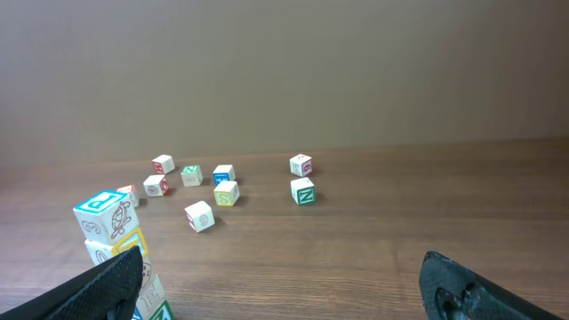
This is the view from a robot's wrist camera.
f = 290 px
Q: If this photo were flipped top to bottom, which half would the top cube seen at (105,214) appear in, right or left?
A: left
Q: If a horizontal line swept up the image from its bottom edge, which would it touch first, the top cube seen at (105,214) or the topmost cube seen at (300,161)?
A: the top cube
Q: If my eyes are on the topmost cube seen at (300,161) and I'm where the camera is, should I glance left or right to spot the top cube seen at (105,214)?
A: left
Q: After a quarter turn clockwise of the image, which of the top cube seen at (105,214) or the topmost cube seen at (300,161) lies closer to the left edge?
A: the top cube
Q: Is it correct to say that the top cube seen at (105,214) sits farther from the camera than the yellow-faced cube seen at (226,191)?
A: no
